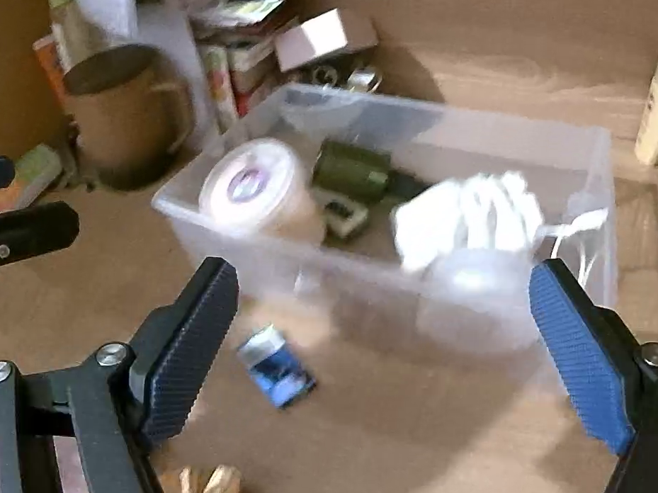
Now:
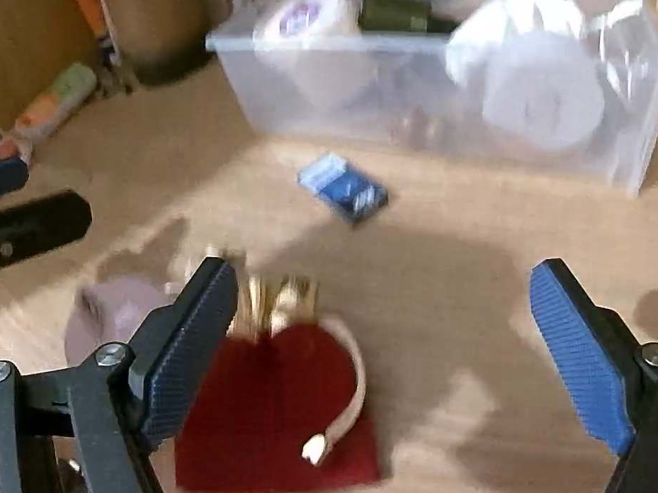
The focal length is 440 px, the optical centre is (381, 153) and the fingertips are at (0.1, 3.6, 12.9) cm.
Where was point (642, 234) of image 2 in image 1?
[568, 443]
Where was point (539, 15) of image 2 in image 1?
[494, 215]
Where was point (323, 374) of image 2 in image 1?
out of view
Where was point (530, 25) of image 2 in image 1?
[483, 228]
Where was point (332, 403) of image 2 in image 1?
out of view
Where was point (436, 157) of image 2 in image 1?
[372, 346]
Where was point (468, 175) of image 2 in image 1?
[402, 367]
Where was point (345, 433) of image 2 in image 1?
out of view
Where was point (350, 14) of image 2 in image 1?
[301, 182]
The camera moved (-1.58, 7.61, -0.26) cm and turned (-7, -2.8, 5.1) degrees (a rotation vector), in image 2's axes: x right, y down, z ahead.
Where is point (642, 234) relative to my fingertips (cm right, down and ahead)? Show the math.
Match in image 1: (568, 443)
Lens distortion: too large to triangulate
Depth ≈ 18.6 cm
Right of the camera ≈ 12.9 cm
Down from the camera ≈ 4.0 cm
Offset = (right, down, depth) - fingertips = (12.9, 4.0, 18.6) - (0.1, 3.6, 12.9) = (12.8, 0.4, 5.7) cm
Is that point where the fingertips would close? no
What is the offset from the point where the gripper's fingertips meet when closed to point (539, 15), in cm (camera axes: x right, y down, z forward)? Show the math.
Match in image 1: (494, 215)
Lens distortion: too large to triangulate
Depth ≈ 23.2 cm
Right of the camera ≈ 9.1 cm
Down from the camera ≈ -7.9 cm
Offset = (right, down, depth) - fingertips = (9.1, -7.9, 23.2) - (0.1, 3.6, 12.9) = (9.0, -11.5, 10.3) cm
Is that point where the fingertips would close? no
